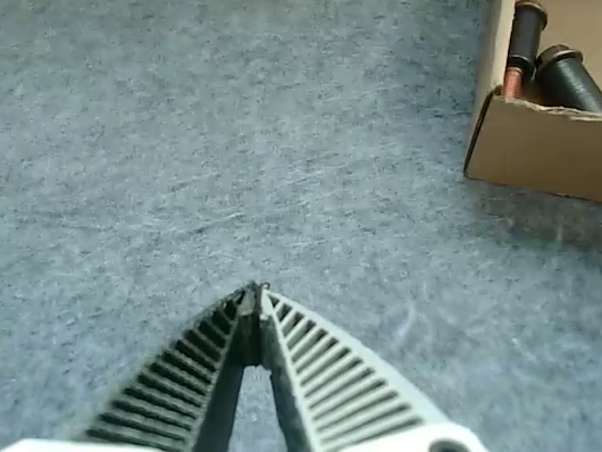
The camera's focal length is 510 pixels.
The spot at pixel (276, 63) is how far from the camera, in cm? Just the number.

26.9

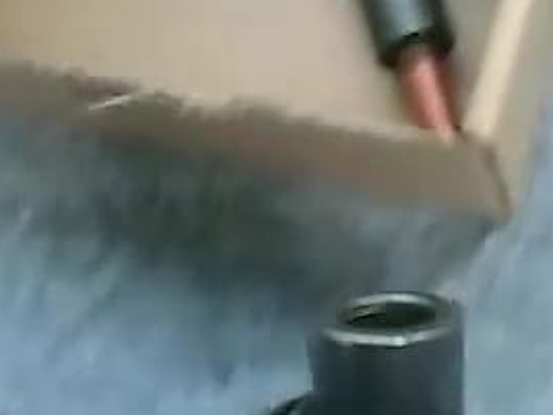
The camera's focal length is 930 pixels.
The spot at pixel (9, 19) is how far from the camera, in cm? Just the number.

25.1

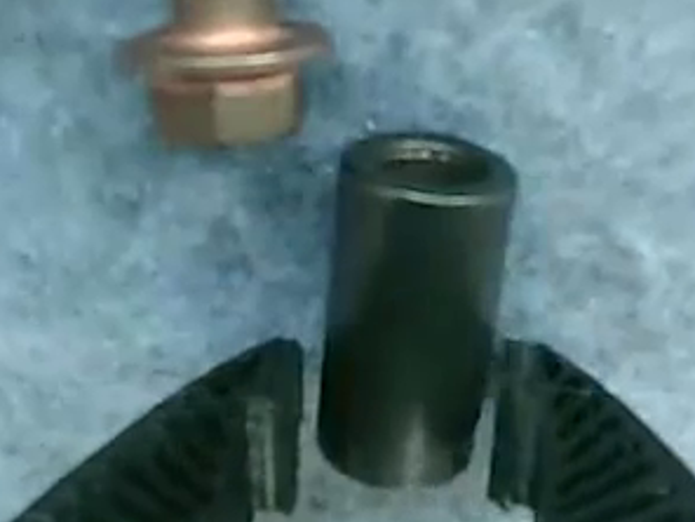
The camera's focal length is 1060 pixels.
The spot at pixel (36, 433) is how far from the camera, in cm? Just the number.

13.1

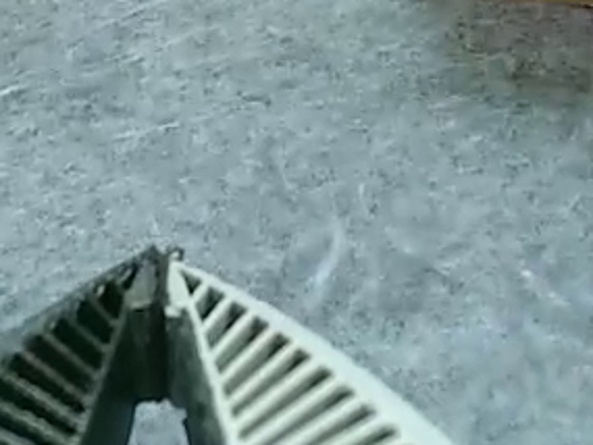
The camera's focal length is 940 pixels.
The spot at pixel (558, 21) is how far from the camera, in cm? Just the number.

21.4

